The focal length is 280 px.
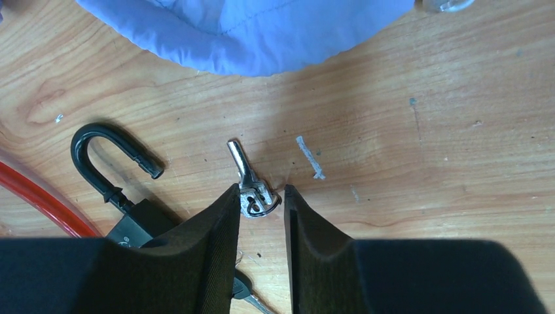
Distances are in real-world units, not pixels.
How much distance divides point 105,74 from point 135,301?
13.9 centimetres

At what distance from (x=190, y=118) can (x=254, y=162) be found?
4.0 cm

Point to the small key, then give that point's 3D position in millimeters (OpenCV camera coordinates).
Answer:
(245, 168), at (-15, 7, 149)

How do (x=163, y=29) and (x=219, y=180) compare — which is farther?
(x=219, y=180)

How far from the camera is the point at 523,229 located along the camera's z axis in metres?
0.127

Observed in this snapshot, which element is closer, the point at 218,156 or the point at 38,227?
the point at 218,156

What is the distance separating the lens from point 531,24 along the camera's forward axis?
91 millimetres

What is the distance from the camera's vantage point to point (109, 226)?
0.216 meters

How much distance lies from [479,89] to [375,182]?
0.183 ft

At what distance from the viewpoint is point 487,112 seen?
10.7cm

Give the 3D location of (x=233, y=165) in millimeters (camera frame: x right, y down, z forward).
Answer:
(-22, 5, 153)

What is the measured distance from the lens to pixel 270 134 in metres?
0.137

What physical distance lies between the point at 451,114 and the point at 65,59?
0.619 feet

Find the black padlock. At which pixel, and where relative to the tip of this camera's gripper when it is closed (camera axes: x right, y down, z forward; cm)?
(141,221), offset (-7.4, 2.0, 1.8)

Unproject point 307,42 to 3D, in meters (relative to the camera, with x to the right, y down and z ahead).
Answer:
(0.010, -0.036, 0.089)

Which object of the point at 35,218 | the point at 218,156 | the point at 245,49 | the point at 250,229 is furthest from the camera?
the point at 35,218

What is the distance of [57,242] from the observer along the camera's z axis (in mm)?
34

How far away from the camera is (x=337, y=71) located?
0.375 ft

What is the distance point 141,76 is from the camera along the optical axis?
0.141m
